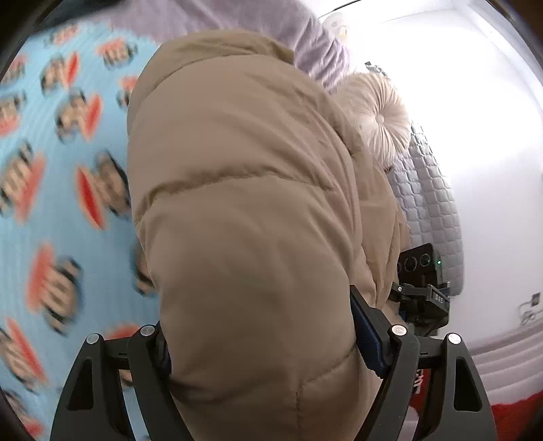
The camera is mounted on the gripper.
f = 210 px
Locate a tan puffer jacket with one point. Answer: [244, 210]
